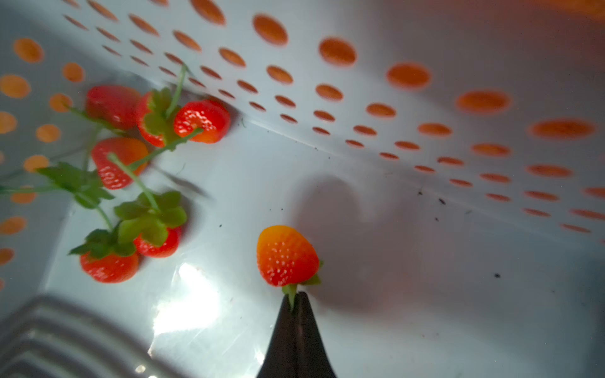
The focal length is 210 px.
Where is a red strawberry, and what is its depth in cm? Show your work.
Pixel: (206, 114)
Edge pixels: (199, 141), (206, 100)
Size in the image = sqrt((206 - 199)^2 + (141 - 100)^2) = 42 px
Actual size ≈ 1.9 cm
Distance from the camera = focal length * actual size / size in the image = 210 * 1.9 / 42 = 9.5 cm
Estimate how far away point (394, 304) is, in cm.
10.5
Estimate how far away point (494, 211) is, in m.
0.098
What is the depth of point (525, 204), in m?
0.079
